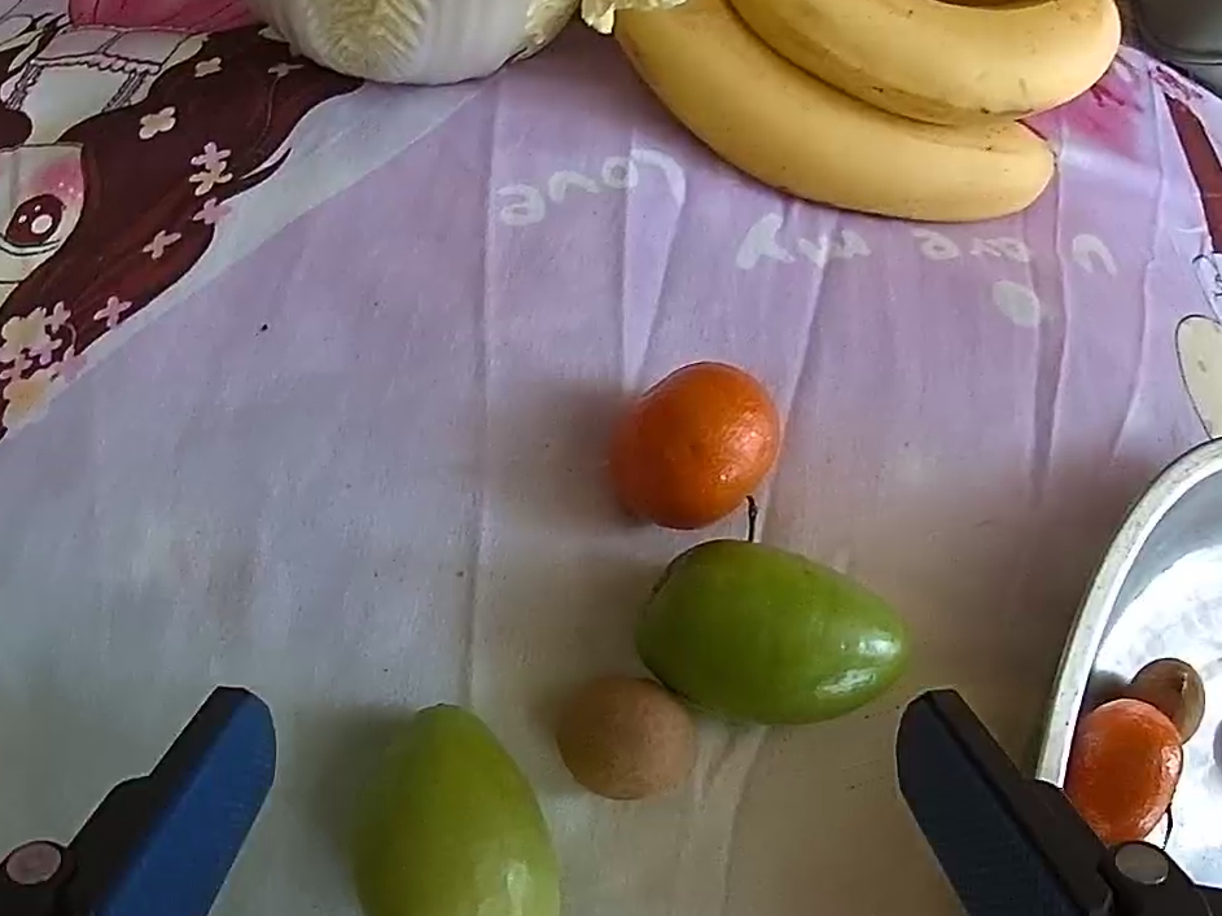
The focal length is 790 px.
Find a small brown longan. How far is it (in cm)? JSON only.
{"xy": [627, 736], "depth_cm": 14.4}
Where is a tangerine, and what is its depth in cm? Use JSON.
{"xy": [696, 445], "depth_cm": 15.5}
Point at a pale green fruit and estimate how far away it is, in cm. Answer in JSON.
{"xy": [456, 850], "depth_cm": 12.0}
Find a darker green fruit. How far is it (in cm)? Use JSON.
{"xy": [774, 632], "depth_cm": 14.4}
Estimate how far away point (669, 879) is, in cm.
14.7
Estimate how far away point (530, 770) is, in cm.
15.3
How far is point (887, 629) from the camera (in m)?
0.150
